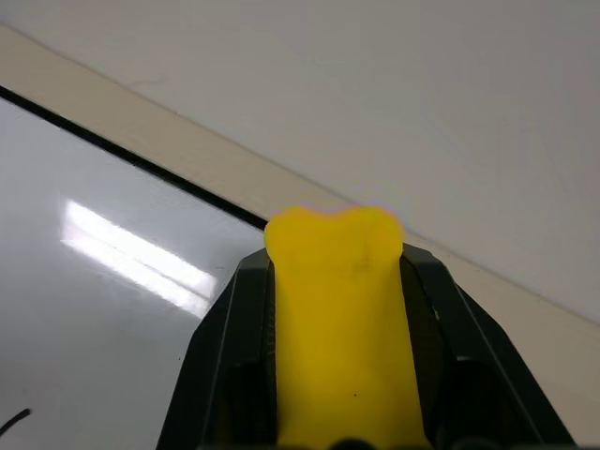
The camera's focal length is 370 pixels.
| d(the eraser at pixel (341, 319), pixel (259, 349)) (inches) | 1.1 |
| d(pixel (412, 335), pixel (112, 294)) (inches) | 3.4 |
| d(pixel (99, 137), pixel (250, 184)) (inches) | 2.2 |
